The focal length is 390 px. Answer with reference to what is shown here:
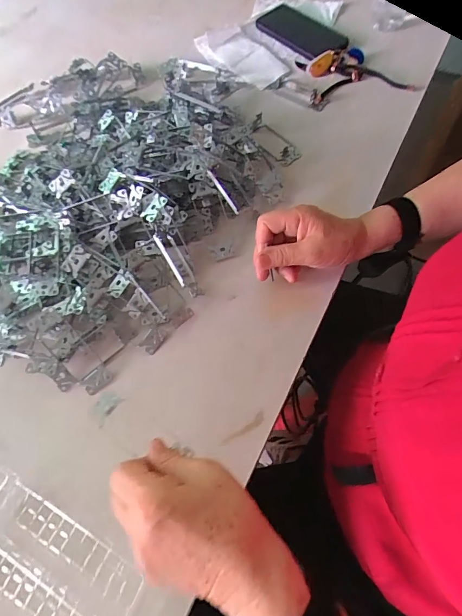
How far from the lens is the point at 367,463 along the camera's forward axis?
416 mm

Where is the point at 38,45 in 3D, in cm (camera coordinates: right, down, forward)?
(-40.5, -55.3, 81.4)

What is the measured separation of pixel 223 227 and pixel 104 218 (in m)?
0.15

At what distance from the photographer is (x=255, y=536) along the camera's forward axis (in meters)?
0.26

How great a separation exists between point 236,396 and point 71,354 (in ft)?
0.65

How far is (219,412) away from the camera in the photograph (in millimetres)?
423

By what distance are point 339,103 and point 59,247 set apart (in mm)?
464

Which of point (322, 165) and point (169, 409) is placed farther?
point (322, 165)

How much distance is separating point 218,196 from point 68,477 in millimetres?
377

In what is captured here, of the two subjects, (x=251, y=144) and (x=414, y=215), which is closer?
(x=414, y=215)

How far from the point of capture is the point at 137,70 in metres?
0.63

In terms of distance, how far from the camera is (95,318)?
0.45 metres

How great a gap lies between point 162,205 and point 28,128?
0.34 m

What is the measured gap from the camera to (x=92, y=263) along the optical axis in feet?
1.54

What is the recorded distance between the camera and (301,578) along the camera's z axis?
9.90 inches

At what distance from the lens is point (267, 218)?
43.5 centimetres

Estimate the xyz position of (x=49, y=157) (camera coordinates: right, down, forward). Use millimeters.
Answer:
(-274, -227, 584)

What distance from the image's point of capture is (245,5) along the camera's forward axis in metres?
0.71

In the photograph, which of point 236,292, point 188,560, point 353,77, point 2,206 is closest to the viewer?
point 188,560

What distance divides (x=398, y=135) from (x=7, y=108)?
1.994ft

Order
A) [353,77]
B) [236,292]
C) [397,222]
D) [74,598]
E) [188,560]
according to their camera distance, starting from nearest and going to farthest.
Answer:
[188,560]
[74,598]
[397,222]
[236,292]
[353,77]

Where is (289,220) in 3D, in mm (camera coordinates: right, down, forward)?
(65, -98, 433)

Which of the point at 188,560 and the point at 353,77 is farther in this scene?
the point at 353,77
